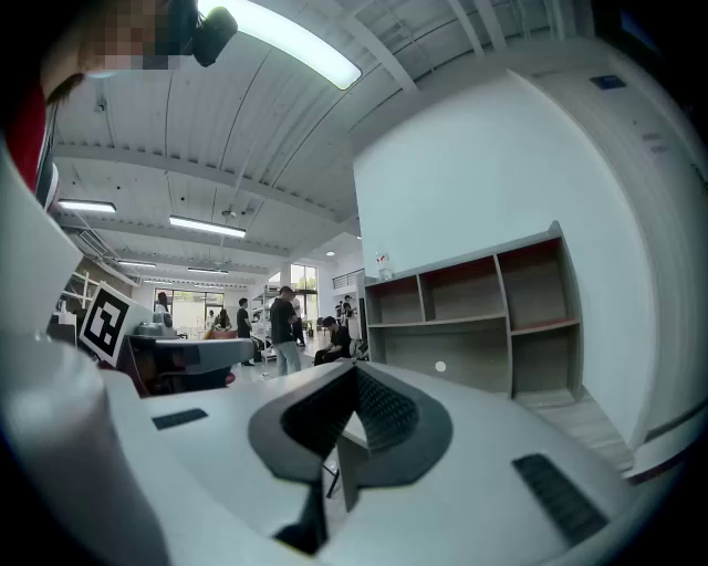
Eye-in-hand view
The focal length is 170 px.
### Is the bottle at pixel column 384, row 262 in excess of 4 feet from the lens?
nope

### Now find how far pixel column 410, row 290 is from pixel column 302, row 195. (Unit: feet)
7.1

### camera to pixel column 240, row 165 distance pls
(Unit: feet)
4.8

### Range to pixel column 302, row 195? (Unit: feet)
7.2

